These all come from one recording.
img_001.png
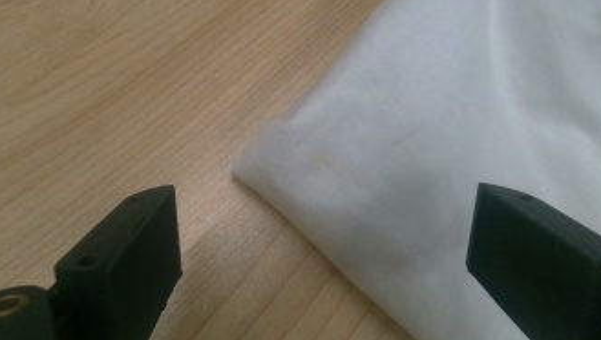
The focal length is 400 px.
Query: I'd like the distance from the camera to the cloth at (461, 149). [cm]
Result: 15.4
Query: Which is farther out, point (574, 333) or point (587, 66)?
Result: point (587, 66)
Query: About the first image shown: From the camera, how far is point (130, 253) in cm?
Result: 6.9
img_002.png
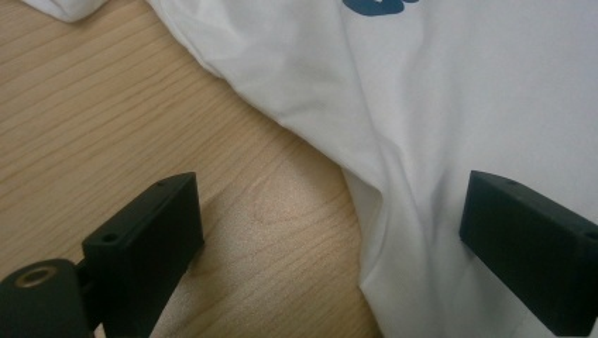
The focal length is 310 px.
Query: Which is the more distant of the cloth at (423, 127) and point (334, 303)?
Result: cloth at (423, 127)
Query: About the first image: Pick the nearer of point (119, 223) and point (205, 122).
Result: point (119, 223)
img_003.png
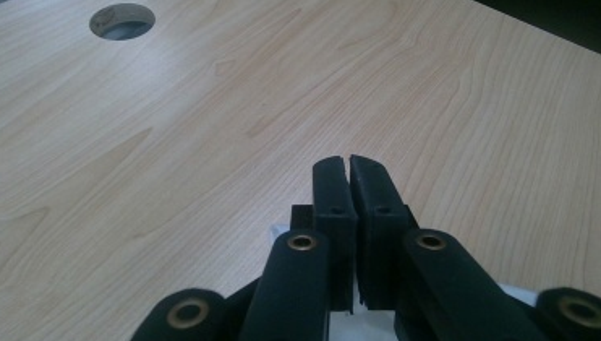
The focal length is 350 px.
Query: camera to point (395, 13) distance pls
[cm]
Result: 32.5
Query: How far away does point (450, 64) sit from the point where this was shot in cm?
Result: 29.1
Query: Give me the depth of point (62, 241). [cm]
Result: 18.5
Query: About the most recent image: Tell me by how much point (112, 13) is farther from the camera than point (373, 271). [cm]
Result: 21.6
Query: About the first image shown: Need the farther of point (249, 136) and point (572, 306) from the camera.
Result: point (249, 136)
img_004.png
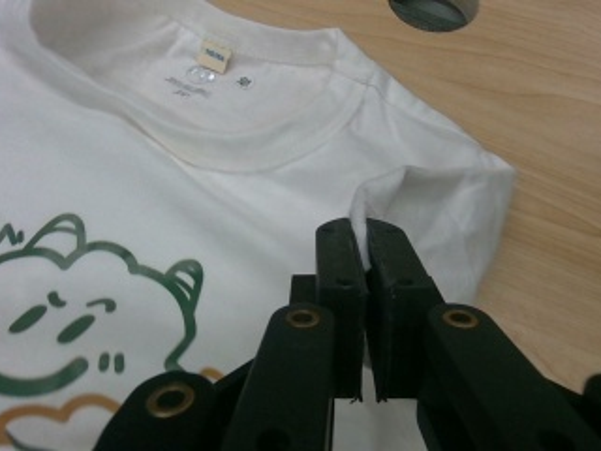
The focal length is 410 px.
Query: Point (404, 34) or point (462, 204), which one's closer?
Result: point (462, 204)
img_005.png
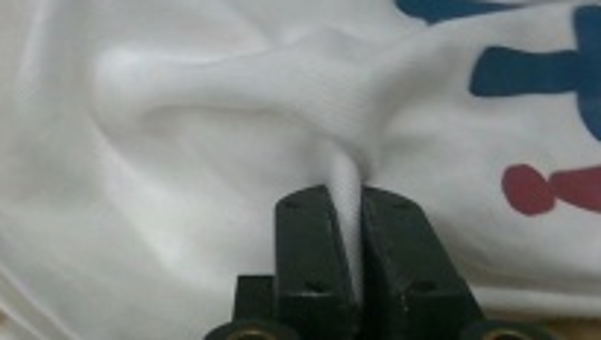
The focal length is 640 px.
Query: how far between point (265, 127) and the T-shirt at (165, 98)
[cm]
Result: 1.7
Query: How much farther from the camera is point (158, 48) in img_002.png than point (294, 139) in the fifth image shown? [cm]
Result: 2.9
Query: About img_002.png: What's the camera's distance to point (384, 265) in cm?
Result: 9.6
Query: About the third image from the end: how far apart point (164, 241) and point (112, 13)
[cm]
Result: 21.7
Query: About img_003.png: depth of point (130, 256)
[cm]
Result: 18.4
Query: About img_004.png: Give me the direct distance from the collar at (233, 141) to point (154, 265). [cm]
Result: 6.4
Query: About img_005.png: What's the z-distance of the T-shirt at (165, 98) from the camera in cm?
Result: 10.5
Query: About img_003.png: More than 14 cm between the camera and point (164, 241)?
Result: Yes.
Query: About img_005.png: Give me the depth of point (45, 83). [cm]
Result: 11.0
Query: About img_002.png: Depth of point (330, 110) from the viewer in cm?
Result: 11.0
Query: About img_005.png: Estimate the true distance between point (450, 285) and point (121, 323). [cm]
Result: 4.7
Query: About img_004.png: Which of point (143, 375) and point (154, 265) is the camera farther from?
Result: point (154, 265)
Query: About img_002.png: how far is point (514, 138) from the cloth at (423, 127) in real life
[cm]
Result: 3.4
